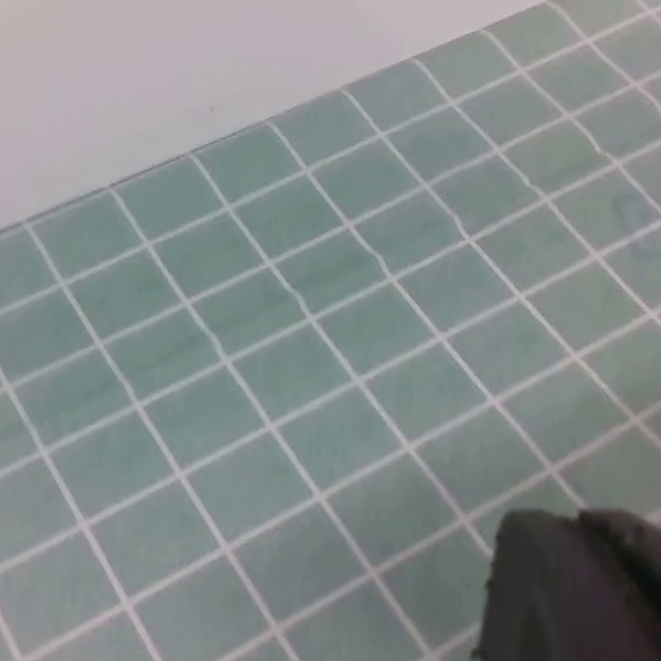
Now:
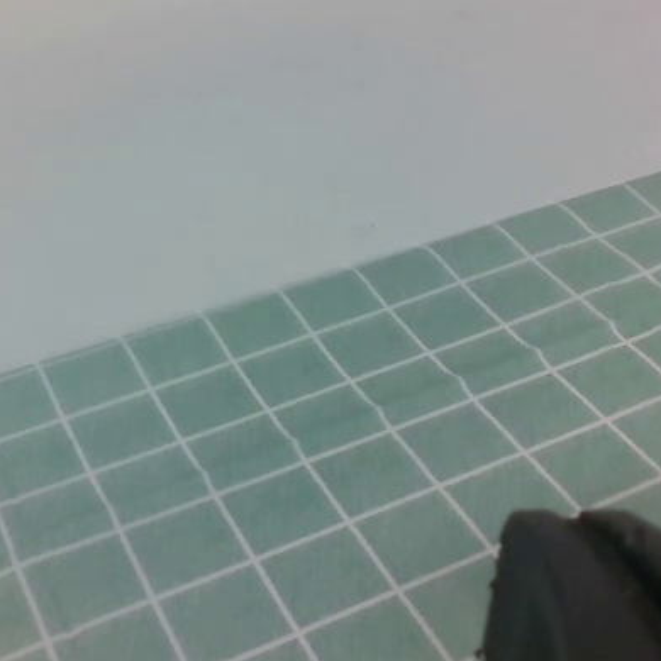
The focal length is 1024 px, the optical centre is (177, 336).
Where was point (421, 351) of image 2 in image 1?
[261, 261]
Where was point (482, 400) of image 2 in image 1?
[320, 320]
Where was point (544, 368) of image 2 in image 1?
[385, 278]
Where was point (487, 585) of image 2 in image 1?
[313, 538]
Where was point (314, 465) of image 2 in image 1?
[146, 409]
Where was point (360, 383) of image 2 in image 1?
[196, 305]
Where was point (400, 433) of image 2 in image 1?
[235, 364]
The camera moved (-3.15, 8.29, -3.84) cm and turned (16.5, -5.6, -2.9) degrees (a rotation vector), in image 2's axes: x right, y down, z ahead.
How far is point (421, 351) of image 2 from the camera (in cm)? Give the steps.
In image 1: (261, 261)
Lens distortion: small
With the camera's turn undone = (261, 261) rotated by (-16.5, 5.6, 2.9) degrees = (363, 568)
Disparity in y = 568 - 351 = 217 px
Pixels from centre = 568 - 336 = 232 px
Depth = (focal length * move down - pixels from centre * move ahead) / disparity = (1024 * 8.29 - 232 * (-3.84)) / 217 = (8488.96 - (-890.88)) / 217 = 9379.84 / 217 = 43.2 cm
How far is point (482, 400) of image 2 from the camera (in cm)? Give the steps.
In image 1: (320, 320)
Lens distortion: small
With the camera's turn undone = (320, 320) rotated by (-16.5, 5.6, 2.9) degrees = (425, 635)
Disparity in y = 635 - 400 = 235 px
Pixels from centre = 635 - 336 = 299 px
Depth = (focal length * move down - pixels from centre * move ahead) / disparity = (1024 * 8.29 - 299 * (-3.84)) / 235 = (8488.96 - (-1148.16)) / 235 = 9637.12 / 235 = 41.0 cm
